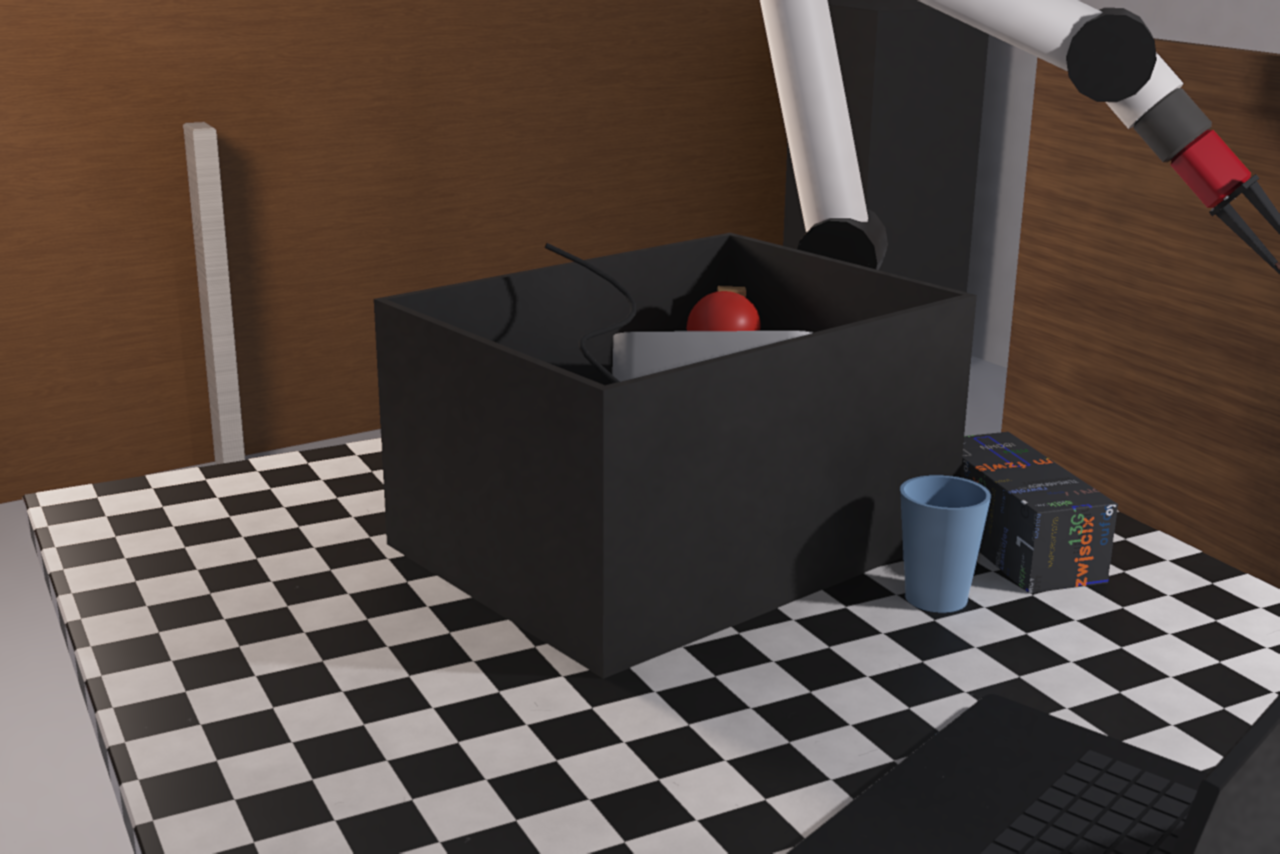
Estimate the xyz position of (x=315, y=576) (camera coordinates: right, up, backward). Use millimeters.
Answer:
(-268, -124, -1239)

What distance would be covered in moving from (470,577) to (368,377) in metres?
2.797

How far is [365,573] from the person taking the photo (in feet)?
4.086

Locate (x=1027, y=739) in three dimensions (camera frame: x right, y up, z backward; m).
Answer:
(0.256, -0.206, -0.990)

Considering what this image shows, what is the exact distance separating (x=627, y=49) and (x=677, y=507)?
3.175 metres

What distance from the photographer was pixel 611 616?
3.520 ft

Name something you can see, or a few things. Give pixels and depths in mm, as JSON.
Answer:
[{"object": "cup", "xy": [941, 539], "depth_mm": 1159}]

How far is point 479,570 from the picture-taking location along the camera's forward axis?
1.187 metres

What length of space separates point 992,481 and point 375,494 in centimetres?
56.4

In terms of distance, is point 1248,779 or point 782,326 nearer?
point 1248,779

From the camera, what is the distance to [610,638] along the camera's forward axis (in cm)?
107.8

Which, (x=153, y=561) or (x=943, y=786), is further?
(x=153, y=561)

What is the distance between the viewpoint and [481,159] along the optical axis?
392.3 centimetres

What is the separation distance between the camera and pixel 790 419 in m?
1.141

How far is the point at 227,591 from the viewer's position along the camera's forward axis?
47.71 inches

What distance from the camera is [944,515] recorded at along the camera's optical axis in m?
1.149

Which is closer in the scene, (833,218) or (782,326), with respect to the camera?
(782,326)

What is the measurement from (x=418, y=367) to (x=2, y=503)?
266.0 centimetres
